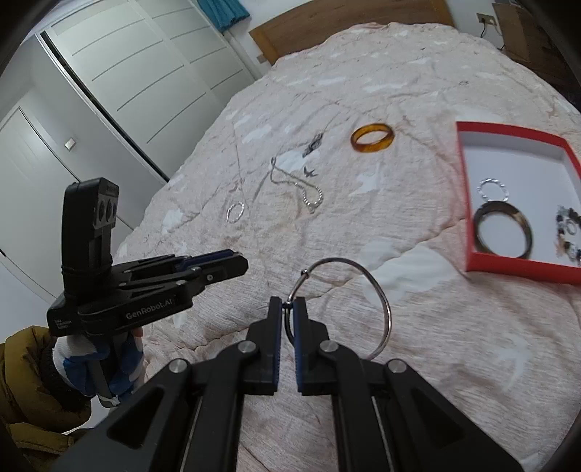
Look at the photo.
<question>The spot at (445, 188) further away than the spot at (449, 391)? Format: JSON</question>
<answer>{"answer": true}</answer>
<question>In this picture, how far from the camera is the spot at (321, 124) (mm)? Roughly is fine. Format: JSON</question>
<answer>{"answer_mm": 425}</answer>
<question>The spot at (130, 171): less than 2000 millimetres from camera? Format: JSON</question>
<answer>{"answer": true}</answer>
